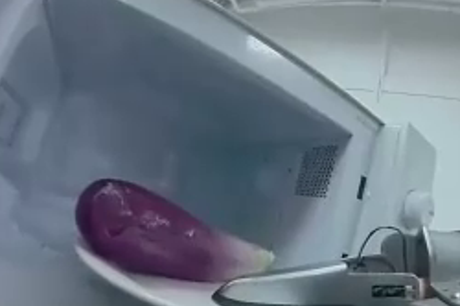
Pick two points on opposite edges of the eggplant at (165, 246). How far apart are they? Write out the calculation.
Real size ~ 4.4 cm
Edge pixels: (151, 274), (185, 209)
Size in pixels = sqrt((185 - 151)**2 + (274 - 209)**2) = 73 px
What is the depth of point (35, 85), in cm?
26.6
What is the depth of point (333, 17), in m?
2.34
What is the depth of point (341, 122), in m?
0.24
